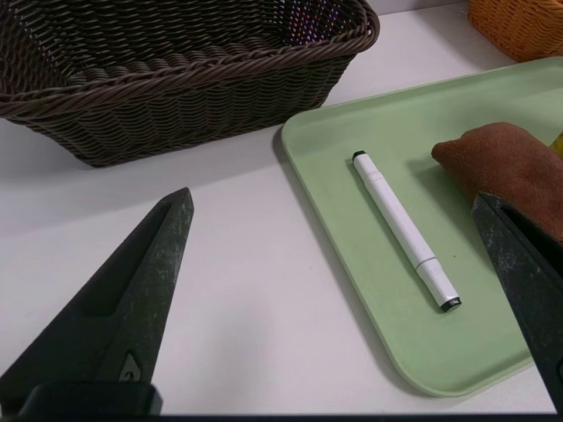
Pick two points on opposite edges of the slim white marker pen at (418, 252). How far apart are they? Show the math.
Physical span: about 14.9 cm
Endpoints: (354, 154), (455, 308)
Span in the image = sqrt((455 - 354)^2 + (308 - 154)^2) = 184 px
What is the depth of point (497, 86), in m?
0.418
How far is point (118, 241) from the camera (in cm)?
28.9
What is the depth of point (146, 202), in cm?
31.1
